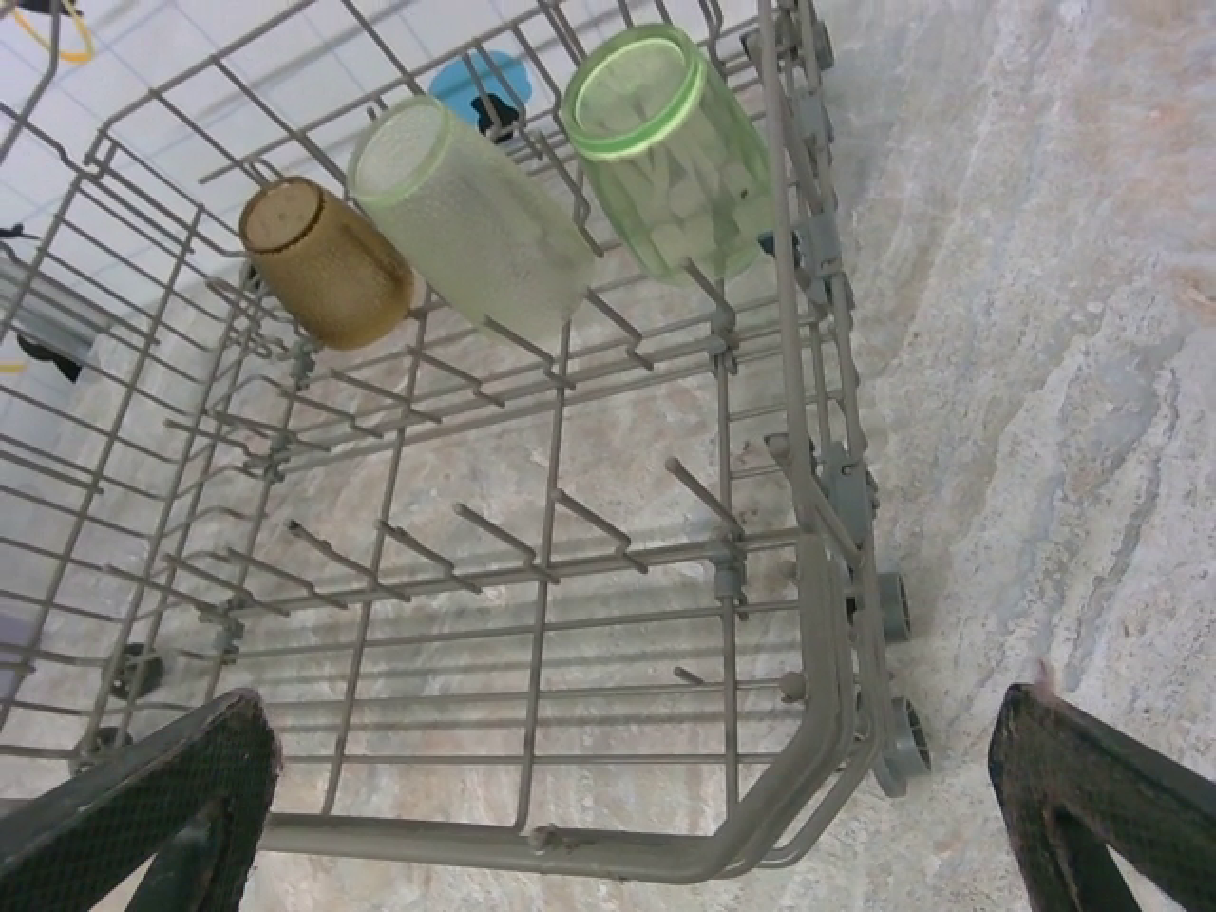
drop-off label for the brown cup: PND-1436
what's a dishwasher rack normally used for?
holding dishes while they're washed
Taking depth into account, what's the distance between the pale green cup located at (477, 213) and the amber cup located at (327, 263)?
Approx. 0.107 m.
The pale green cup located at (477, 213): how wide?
Approx. 0.069 m.
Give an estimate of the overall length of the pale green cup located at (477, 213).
Approx. 0.130 m.
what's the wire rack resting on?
The wire rack is on a stone-patterned surface with grey and pinkish tones.
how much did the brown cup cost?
can't tell from the photo
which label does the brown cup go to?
PND-1436
